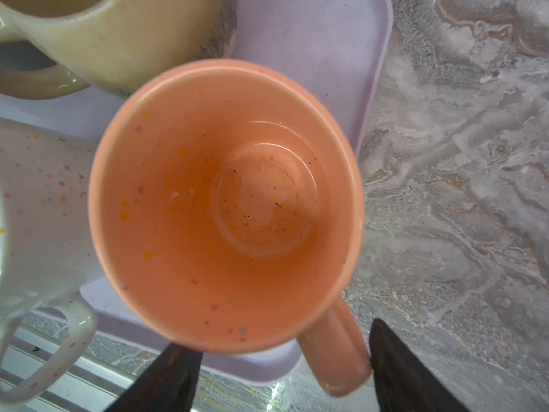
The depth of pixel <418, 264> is 0.162 meters.
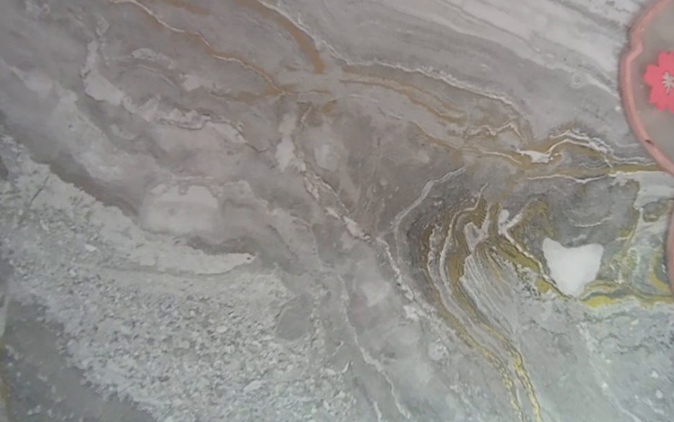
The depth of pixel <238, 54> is 0.161 meters.
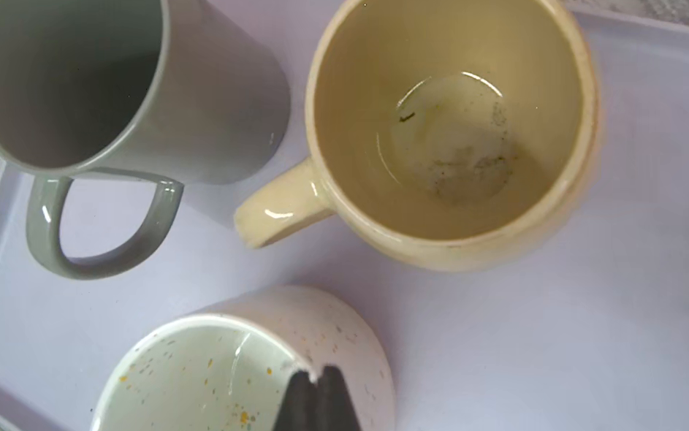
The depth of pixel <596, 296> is 0.221 meters.
